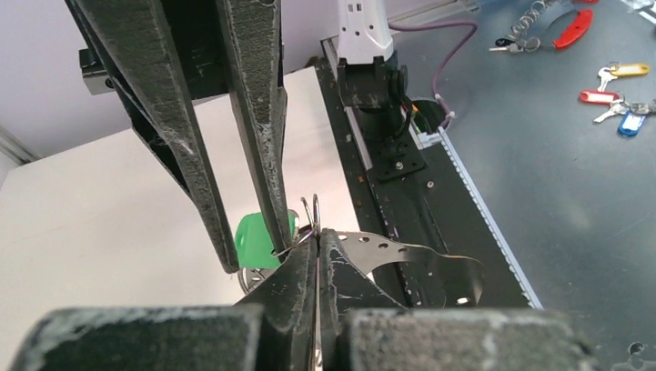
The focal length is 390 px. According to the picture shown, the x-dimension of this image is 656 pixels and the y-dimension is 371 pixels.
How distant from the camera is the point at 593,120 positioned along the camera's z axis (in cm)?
53.7

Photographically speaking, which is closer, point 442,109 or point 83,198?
point 442,109

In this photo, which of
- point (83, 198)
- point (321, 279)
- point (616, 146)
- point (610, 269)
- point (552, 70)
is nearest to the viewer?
point (321, 279)

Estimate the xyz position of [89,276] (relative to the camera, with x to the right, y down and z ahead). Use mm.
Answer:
(-372, 143, 600)

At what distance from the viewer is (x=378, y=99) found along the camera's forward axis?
0.515 metres

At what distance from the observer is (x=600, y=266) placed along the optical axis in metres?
0.420

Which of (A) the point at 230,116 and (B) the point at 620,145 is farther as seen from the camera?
(A) the point at 230,116

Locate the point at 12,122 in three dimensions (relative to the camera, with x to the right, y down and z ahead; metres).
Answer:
(-0.680, -0.136, 0.826)

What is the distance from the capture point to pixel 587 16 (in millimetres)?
661

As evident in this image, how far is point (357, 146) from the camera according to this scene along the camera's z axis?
0.625 meters

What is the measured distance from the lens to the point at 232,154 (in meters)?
0.691

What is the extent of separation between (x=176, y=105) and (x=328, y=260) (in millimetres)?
60

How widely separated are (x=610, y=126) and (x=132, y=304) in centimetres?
70.3

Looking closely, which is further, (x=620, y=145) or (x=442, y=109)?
(x=442, y=109)

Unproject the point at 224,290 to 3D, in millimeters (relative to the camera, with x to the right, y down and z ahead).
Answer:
(-140, 142, 524)

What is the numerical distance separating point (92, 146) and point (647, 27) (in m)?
1.035

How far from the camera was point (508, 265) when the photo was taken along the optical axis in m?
0.446

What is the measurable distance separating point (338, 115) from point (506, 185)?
300mm

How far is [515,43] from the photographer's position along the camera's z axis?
670mm

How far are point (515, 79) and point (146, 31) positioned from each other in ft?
2.090

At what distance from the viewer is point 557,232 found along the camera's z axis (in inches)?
17.91

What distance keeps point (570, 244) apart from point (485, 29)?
0.449m

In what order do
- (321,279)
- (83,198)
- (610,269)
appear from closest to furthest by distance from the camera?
(321,279), (610,269), (83,198)
